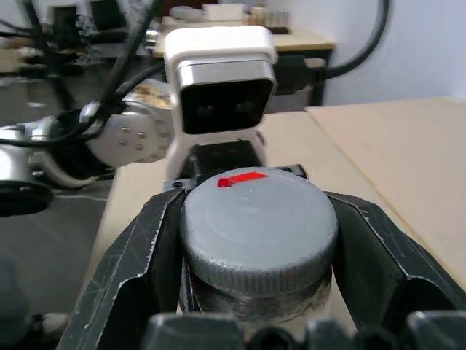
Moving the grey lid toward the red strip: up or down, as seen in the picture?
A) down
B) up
B) up
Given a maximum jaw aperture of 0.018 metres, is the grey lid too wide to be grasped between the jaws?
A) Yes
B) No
A) Yes
